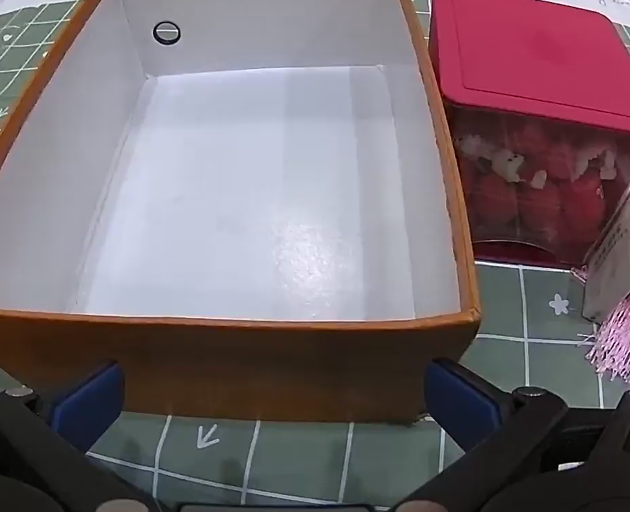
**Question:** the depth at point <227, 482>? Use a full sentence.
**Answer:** Looking through the camera, point <227, 482> is about 23.9 cm away.

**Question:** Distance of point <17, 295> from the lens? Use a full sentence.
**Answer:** Seen from the camera, point <17, 295> lies at a depth of 23.4 cm.

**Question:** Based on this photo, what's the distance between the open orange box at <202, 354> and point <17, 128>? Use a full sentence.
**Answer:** In the real scene, the open orange box at <202, 354> and point <17, 128> are separated by 16.2 cm, point to point.

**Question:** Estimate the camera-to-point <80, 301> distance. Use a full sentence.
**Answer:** Along the camera's viewing axis, point <80, 301> is 29.7 cm out.

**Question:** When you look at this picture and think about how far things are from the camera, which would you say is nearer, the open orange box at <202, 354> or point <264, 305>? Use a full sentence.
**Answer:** Of point <264, 305> and the open orange box at <202, 354>, the one nearer the lens is the open orange box at <202, 354>.

